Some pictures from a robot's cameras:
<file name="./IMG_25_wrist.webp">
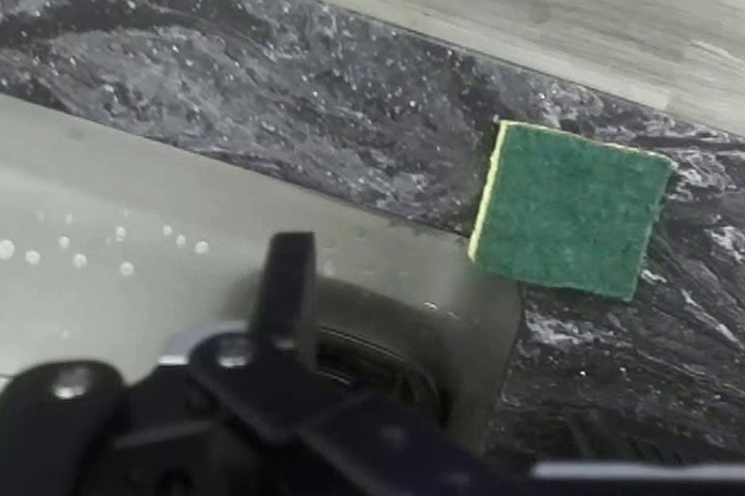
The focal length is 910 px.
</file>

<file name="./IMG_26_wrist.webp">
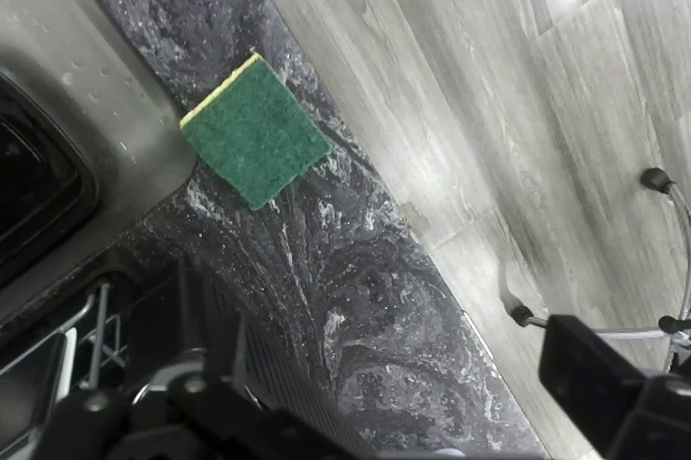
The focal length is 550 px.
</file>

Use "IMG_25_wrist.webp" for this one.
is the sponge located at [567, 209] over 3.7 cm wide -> Yes
